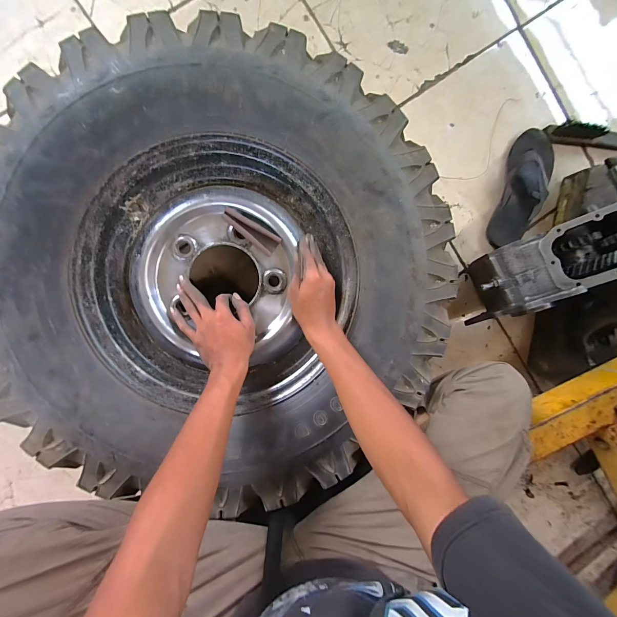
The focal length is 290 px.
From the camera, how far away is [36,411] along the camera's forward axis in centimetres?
42.2

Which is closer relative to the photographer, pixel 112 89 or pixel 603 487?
pixel 112 89

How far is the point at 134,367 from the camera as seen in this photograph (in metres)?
0.47

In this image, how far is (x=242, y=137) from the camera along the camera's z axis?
454 mm

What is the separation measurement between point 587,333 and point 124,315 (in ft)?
3.03

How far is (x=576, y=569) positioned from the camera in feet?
2.30

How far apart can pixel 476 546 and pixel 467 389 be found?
0.28m

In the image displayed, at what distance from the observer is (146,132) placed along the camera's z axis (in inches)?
16.79

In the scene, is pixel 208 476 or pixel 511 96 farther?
pixel 511 96

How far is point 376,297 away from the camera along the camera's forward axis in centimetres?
48.1

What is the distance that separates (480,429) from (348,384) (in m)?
0.22

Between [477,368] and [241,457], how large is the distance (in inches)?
16.67

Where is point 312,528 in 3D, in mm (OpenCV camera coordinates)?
(6, 336, 447)

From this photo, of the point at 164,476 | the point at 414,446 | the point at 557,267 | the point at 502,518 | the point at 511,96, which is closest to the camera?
the point at 502,518

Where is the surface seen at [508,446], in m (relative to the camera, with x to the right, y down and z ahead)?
(0.297, 0.205, 0.434)

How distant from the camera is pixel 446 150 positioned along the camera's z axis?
0.67 metres

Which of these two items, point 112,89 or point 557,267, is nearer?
point 112,89

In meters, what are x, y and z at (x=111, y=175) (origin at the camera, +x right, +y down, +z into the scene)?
(-0.292, -0.198, 0.436)

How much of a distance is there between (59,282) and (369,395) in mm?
476

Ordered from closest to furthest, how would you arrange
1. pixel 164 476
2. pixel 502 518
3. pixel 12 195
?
pixel 502 518 < pixel 164 476 < pixel 12 195

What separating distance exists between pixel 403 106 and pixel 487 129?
19.8 centimetres

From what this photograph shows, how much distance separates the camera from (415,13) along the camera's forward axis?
61.8cm

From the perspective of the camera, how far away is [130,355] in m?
0.48
